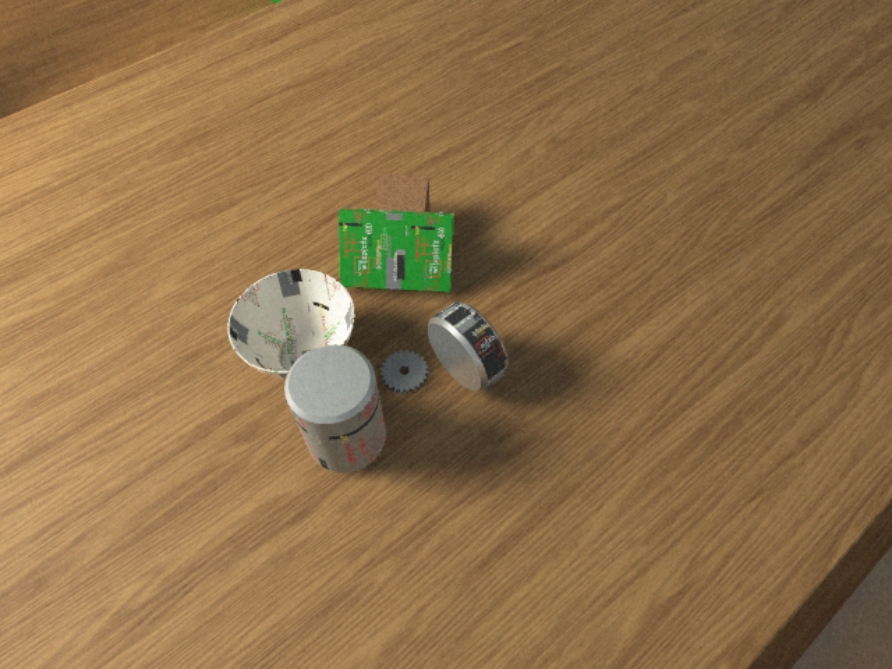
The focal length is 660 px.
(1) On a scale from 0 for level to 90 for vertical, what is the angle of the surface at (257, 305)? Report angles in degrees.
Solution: 67 deg
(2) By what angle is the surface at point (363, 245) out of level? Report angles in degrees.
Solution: 53 deg
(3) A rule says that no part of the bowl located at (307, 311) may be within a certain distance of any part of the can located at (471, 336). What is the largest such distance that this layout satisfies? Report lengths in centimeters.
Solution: 7.1 centimetres
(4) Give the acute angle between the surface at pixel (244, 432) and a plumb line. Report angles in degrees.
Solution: 90 deg
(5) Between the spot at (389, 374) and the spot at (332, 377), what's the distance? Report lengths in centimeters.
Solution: 12.5 centimetres
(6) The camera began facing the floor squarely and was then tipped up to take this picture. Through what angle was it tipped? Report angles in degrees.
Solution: 33 deg
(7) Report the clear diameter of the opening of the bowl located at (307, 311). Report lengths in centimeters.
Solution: 11.6 centimetres
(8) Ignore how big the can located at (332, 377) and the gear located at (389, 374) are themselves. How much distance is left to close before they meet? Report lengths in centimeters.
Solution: 2.6 centimetres
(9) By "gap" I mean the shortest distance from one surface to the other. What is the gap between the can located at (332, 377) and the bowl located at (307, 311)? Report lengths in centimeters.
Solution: 1.0 centimetres
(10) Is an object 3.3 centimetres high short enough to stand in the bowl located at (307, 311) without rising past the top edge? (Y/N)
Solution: Y
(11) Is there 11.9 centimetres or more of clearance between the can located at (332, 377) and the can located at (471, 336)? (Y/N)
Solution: N
